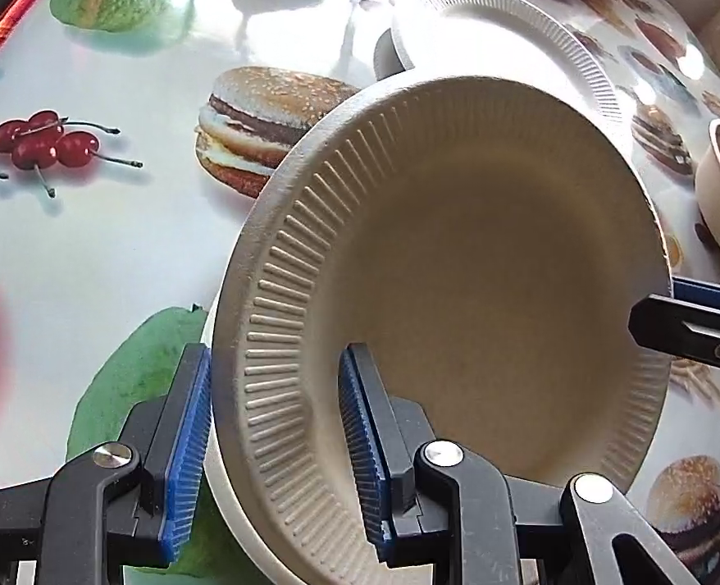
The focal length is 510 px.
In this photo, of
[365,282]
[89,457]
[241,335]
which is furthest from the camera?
[365,282]

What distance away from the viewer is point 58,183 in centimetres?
16.4

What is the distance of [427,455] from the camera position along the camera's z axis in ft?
0.273

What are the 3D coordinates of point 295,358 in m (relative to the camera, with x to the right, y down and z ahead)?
(-0.016, 0.017, 0.125)

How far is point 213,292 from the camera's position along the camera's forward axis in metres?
0.172

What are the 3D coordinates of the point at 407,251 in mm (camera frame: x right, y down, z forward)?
(14, -11, 144)

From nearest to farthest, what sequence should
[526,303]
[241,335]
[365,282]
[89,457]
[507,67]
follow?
[89,457]
[241,335]
[365,282]
[526,303]
[507,67]

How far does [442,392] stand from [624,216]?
94 mm

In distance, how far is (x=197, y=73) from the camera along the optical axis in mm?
209

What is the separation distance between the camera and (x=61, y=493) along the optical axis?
64 millimetres

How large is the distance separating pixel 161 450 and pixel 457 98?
116 millimetres

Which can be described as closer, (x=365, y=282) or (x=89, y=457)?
(x=89, y=457)

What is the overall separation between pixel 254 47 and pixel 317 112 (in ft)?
0.166

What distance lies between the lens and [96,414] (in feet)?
0.463

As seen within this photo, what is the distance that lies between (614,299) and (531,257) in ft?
0.139

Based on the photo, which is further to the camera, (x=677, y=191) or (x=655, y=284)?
(x=677, y=191)

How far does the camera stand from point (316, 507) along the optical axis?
118mm

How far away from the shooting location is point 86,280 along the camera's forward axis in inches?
6.13

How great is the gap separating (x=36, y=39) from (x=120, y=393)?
0.584 feet

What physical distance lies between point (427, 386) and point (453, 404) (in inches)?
0.45

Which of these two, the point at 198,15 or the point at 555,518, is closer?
the point at 555,518

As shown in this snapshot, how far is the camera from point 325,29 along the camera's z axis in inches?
9.94

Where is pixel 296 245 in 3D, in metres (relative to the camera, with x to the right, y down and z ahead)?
(-0.015, -0.011, 0.121)
